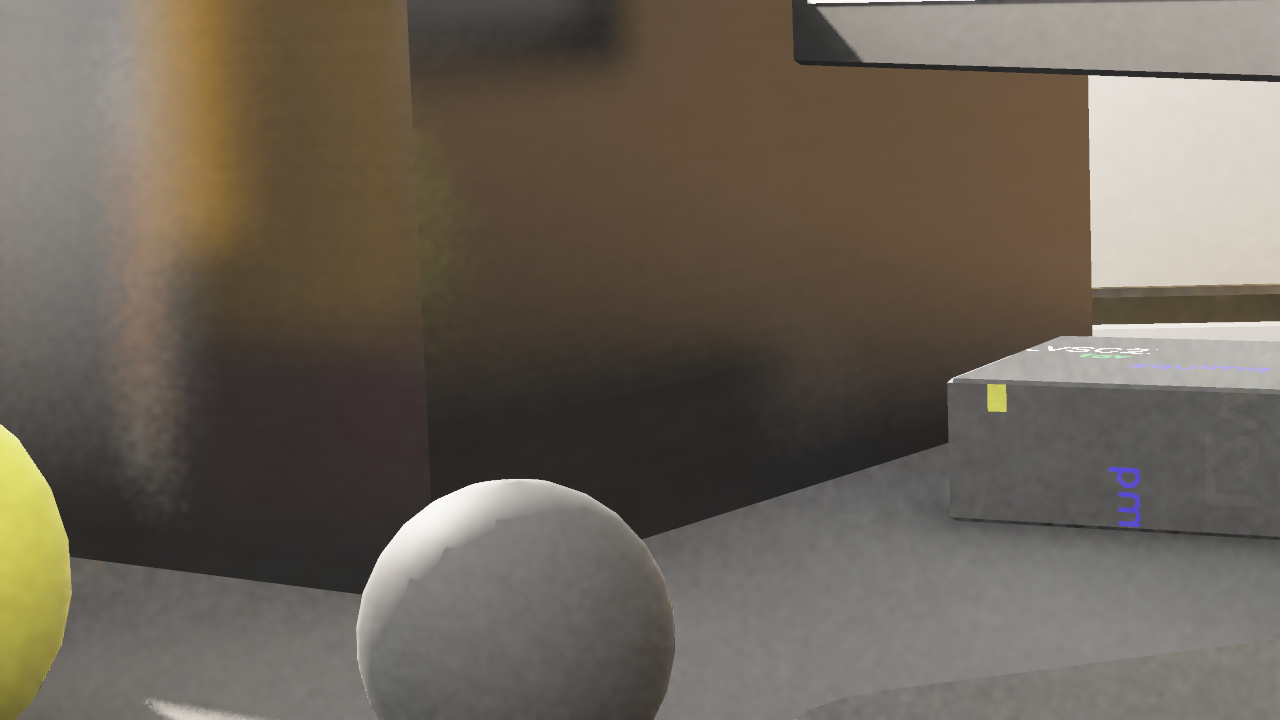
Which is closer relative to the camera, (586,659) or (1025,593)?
(586,659)

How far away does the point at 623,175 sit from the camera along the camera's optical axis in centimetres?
53.0

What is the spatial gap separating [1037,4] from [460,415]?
128 mm

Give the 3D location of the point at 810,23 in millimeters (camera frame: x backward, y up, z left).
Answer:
(-530, 65, -33)

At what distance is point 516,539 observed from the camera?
0.354 meters

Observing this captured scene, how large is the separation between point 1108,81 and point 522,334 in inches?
42.11

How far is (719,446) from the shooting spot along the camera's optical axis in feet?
1.841

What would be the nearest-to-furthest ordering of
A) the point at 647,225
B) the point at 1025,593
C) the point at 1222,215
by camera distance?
the point at 1025,593, the point at 647,225, the point at 1222,215

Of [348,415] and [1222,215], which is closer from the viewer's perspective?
[348,415]

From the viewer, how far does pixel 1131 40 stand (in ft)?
1.357

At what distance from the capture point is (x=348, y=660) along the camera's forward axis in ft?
1.479

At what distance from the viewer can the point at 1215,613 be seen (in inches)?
18.12

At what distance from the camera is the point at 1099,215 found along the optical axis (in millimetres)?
1538

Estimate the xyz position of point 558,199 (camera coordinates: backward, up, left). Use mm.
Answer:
(-513, 30, 15)

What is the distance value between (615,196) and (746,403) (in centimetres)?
6.3

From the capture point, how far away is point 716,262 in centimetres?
55.7

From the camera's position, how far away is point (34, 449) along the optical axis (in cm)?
54.7

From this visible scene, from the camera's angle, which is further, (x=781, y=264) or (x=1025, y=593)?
(x=781, y=264)

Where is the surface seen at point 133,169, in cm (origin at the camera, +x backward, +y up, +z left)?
(-52.0, 3.6, 9.6)

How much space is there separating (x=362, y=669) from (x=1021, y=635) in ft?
0.434

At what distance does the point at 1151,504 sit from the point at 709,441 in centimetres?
9.0

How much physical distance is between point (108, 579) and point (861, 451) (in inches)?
6.83

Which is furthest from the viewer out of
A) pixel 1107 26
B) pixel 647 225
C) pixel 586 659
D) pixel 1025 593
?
pixel 647 225
